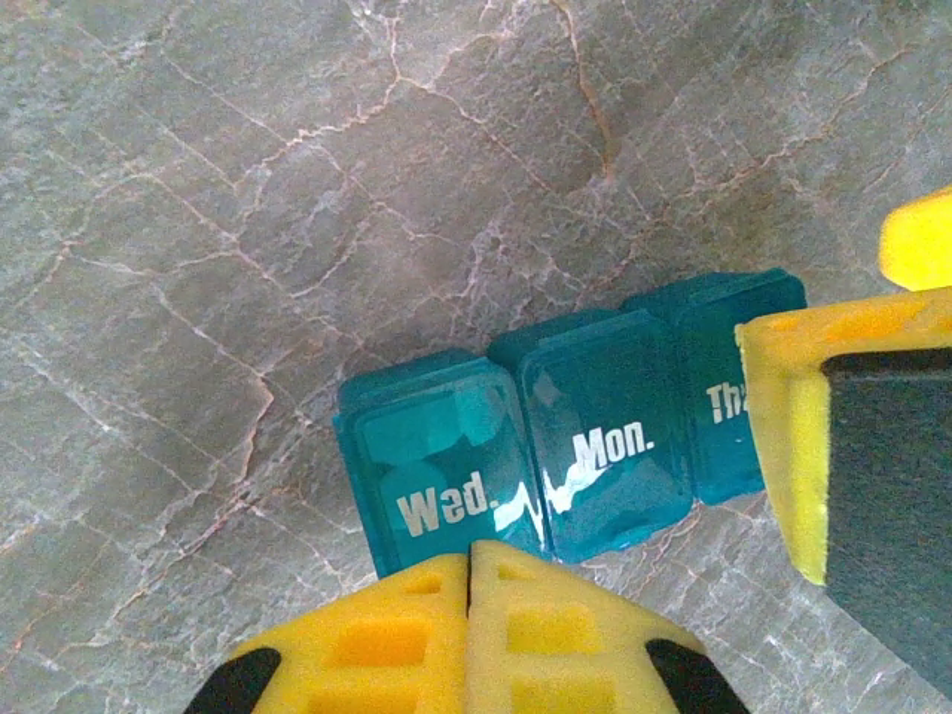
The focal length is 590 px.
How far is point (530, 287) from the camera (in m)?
0.114
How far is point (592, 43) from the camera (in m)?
0.109
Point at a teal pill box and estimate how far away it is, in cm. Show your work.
Pixel: (432, 432)
Edges: (353, 486), (527, 445)
Apparent span = sqrt((527 - 353)^2 + (486 - 445)^2) = 179 px
Physical span: about 2.8 cm
Distance = focal length * physical span / apparent span = 590 * 2.8 / 179 = 9.2 cm
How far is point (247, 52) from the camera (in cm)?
9.3
